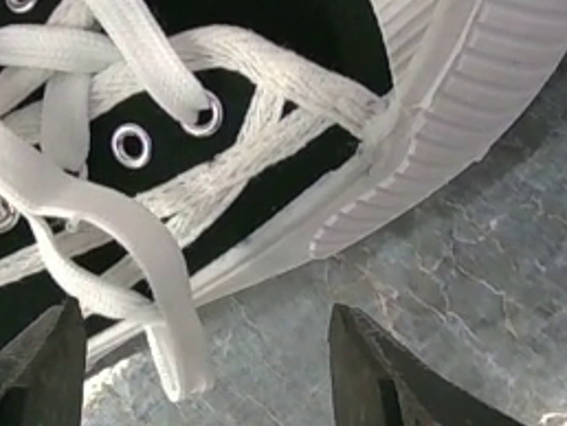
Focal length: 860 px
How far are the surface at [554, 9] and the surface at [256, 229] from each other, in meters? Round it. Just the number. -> 0.06
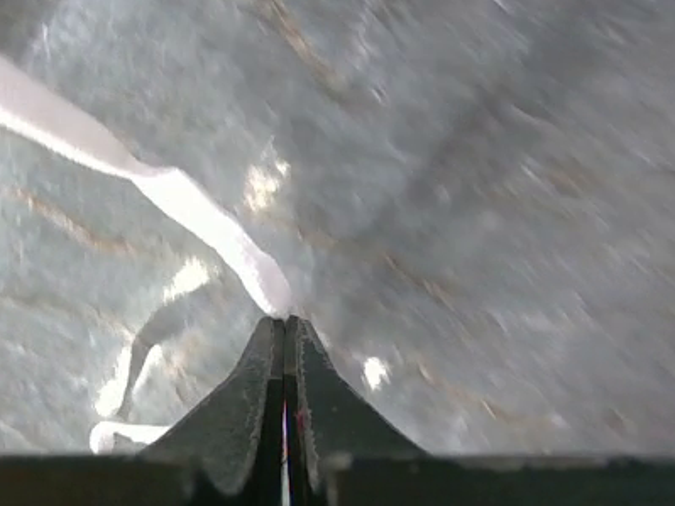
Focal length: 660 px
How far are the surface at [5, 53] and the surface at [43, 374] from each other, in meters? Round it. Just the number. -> 0.10
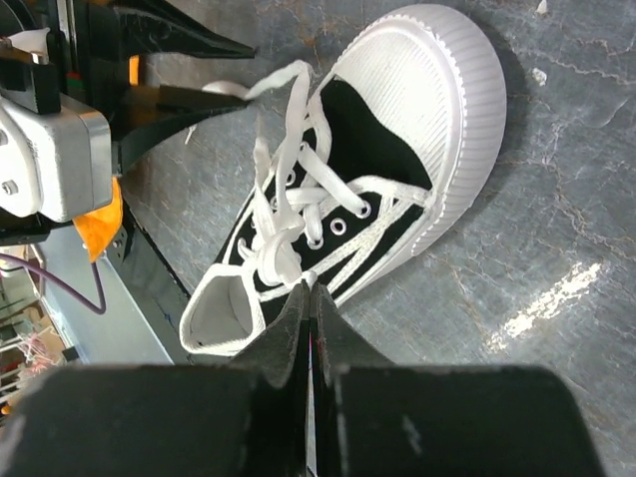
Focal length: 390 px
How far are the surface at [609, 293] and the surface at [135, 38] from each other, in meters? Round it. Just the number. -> 0.25
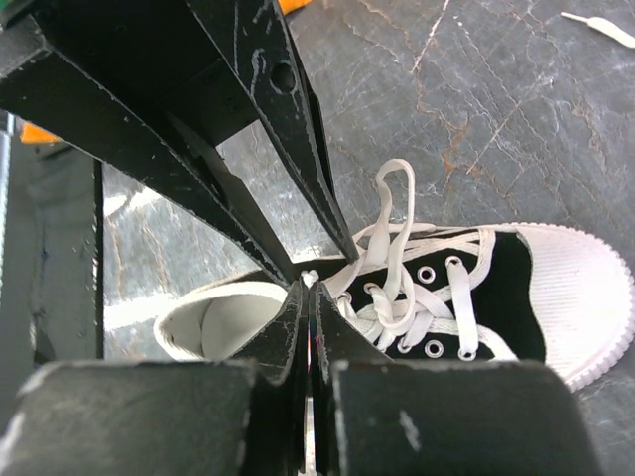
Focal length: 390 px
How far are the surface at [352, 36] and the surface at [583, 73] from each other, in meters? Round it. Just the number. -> 0.17
